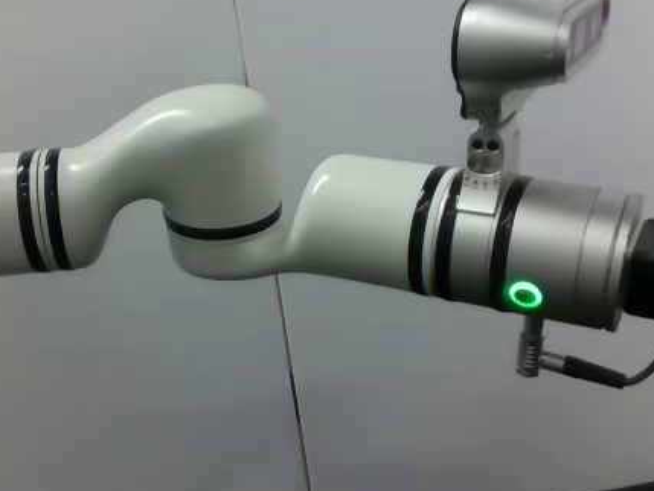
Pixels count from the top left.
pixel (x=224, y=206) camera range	42.4cm.
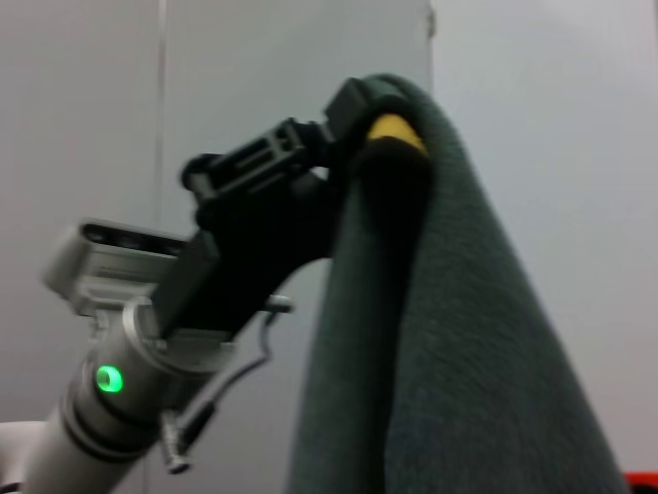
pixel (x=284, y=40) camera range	86.4cm.
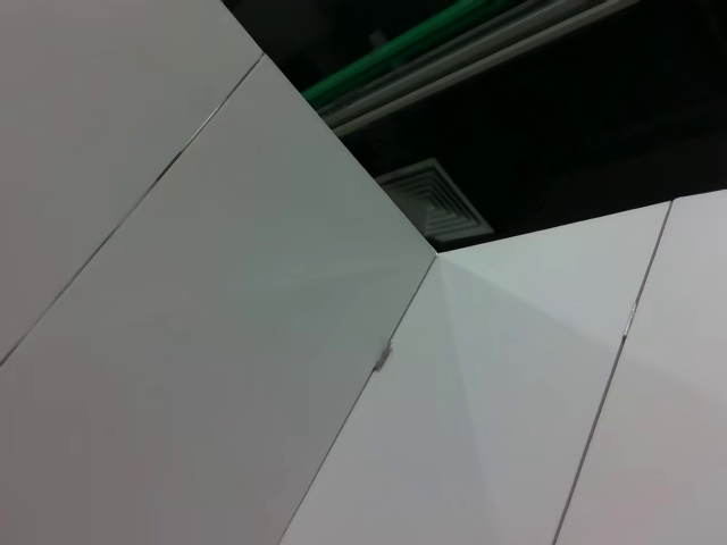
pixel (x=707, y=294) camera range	68.5cm.
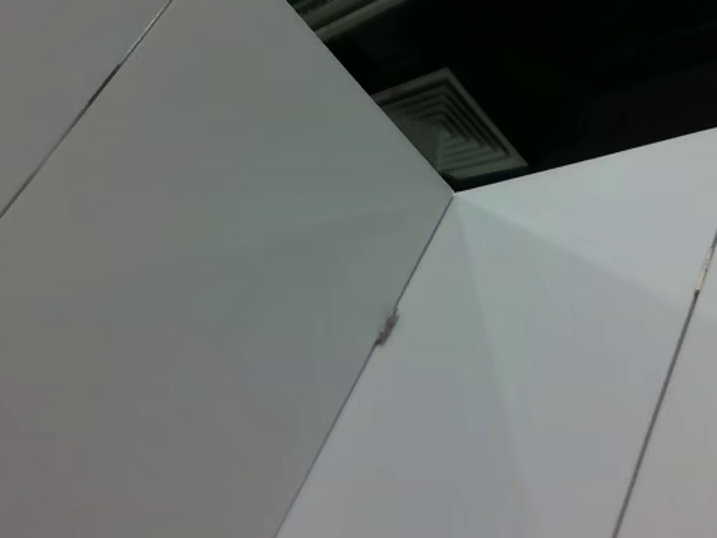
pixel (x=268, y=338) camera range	92.3cm.
